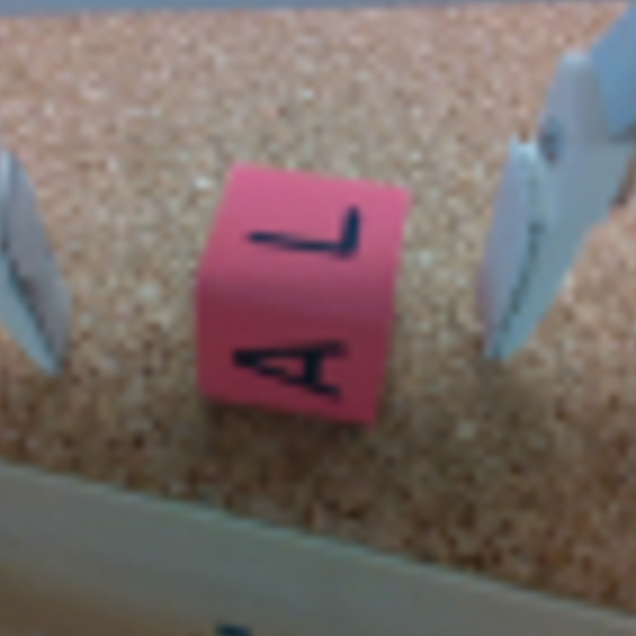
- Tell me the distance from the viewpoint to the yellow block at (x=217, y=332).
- The camera can't see the yellow block from here.
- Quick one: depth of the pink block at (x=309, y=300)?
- approx. 0.159 m
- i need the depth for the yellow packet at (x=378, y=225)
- I can't spot any yellow packet.
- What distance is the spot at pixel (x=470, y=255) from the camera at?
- approx. 0.219 m
